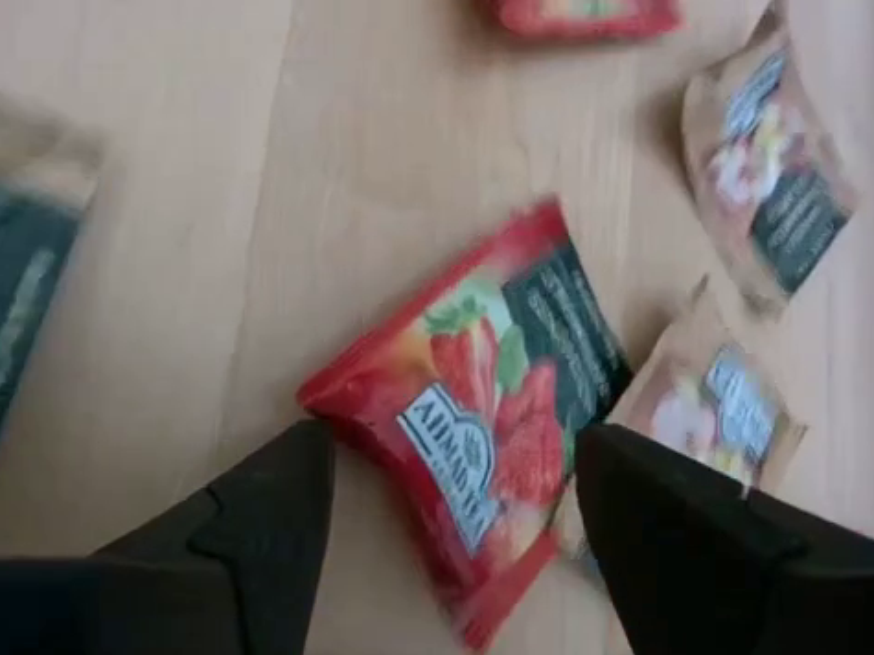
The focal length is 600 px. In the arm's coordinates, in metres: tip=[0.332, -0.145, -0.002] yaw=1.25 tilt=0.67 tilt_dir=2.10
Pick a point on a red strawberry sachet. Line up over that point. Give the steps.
Red strawberry sachet: at (483, 414)
Where the gripper would land: (453, 435)
Error right in the picture ≈ 0.005 m
Error up in the picture ≈ 0.004 m
Picture right, in the arm's axes = (cos(yaw), sin(yaw)) = (cos(1.25), sin(1.25)) = (0.315, 0.949)
Picture up, in the arm's axes = (-sin(yaw), cos(yaw)) = (-0.949, 0.315)
Move = error right × picture right + error up × picture up = 0.005 × (0.315, 0.949) + 0.004 × (-0.949, 0.315) = (-0.002, 0.006) m
Goal = tip + move = (0.332, -0.145) + (-0.002, 0.006) = (0.330, -0.139) m
Length of the move = √((-0.002)² + 0.006²) = 0.006 m
Already lined up (within 0.02 m)? 0.006 < 0.02, so yes
